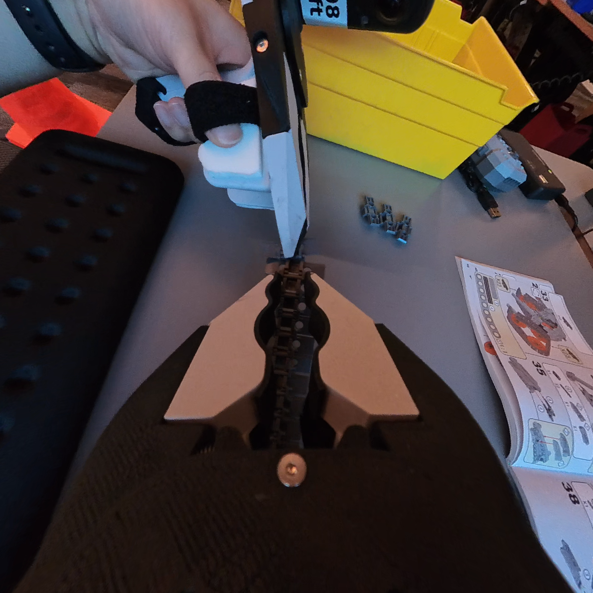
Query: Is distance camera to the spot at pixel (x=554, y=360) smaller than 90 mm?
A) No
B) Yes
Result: A)
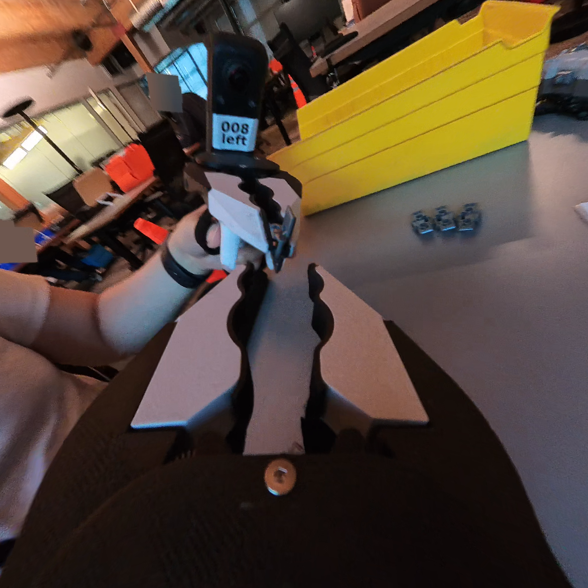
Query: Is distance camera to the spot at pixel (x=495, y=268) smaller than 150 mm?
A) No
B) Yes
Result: A)
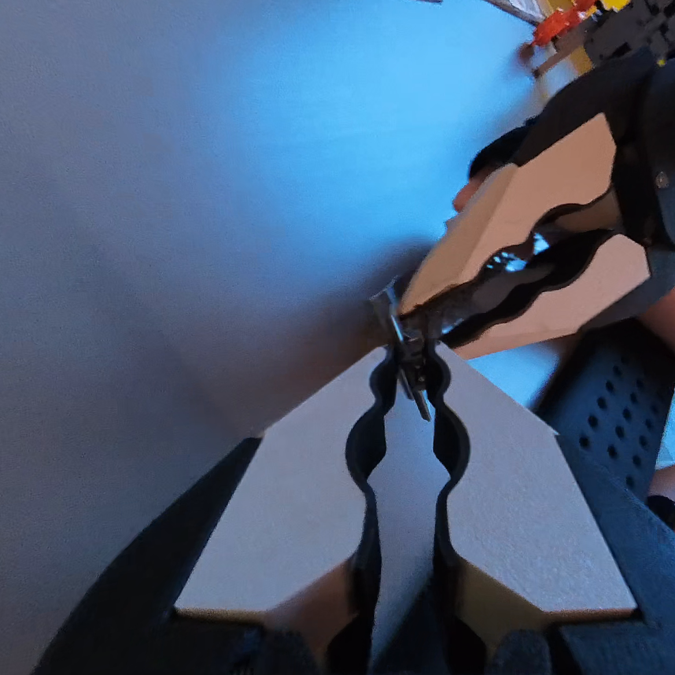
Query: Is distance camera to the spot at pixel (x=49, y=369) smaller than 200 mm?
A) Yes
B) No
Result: A)
